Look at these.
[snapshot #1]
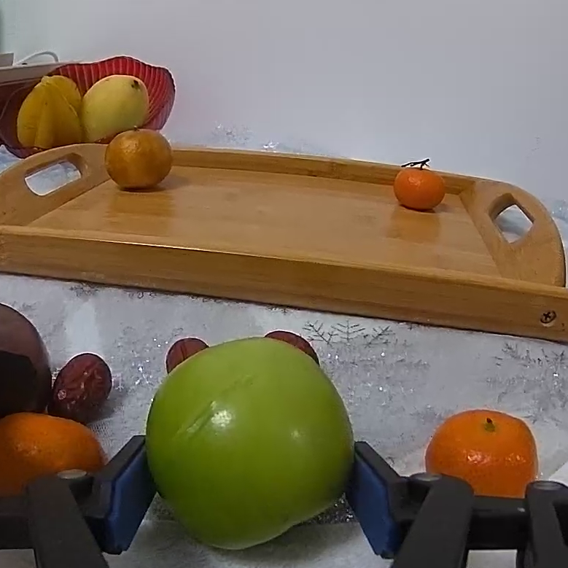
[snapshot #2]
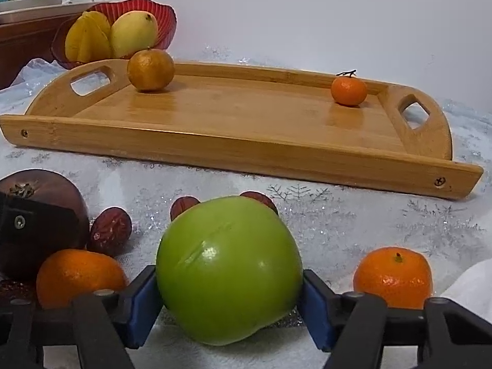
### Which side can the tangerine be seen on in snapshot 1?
right

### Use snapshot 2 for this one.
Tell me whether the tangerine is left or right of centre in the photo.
right

